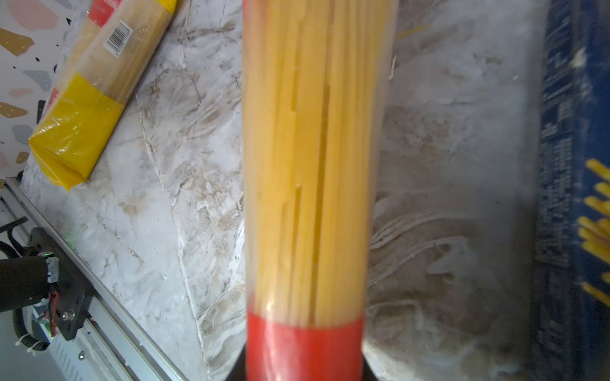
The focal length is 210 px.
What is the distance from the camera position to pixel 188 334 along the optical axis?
213 millimetres

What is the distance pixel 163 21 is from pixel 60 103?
168 millimetres

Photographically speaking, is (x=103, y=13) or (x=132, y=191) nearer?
(x=132, y=191)

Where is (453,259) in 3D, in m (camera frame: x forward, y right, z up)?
(0.135, 0.097, -0.042)

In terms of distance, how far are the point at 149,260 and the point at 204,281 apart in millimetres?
89

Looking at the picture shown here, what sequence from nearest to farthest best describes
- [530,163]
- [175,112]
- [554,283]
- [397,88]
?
1. [554,283]
2. [530,163]
3. [397,88]
4. [175,112]

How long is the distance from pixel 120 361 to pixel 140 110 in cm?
29.1

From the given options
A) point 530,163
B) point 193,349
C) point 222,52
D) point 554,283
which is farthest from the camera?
point 222,52

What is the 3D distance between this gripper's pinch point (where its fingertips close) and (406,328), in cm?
9.3

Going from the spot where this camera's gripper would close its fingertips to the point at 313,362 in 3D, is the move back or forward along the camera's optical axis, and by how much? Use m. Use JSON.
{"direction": "back", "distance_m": 0.041}

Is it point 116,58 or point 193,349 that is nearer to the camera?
point 193,349

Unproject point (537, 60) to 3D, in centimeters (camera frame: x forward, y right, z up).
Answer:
(13.1, 14.5, 7.4)

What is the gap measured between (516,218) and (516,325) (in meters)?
0.057

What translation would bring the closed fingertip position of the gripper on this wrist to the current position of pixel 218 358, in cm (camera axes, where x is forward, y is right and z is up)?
(10.1, -7.4, -9.6)

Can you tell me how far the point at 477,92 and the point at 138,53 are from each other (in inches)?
14.40

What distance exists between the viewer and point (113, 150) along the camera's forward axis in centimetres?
30.6

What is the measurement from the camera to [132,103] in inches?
11.83

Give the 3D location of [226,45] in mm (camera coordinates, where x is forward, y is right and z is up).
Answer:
(239, -82, 150)

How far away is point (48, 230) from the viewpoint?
0.353 m

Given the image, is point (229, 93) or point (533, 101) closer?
point (533, 101)

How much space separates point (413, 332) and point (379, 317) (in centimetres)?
2.2

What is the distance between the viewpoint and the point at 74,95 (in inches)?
10.84

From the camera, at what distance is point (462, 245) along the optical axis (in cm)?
13.5

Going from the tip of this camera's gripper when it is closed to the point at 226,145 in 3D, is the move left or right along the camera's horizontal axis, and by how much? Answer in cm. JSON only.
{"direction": "left", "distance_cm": 7.5}

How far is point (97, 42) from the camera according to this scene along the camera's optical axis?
274 mm

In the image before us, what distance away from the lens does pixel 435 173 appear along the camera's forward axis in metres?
0.145

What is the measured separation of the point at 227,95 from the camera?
22.9cm
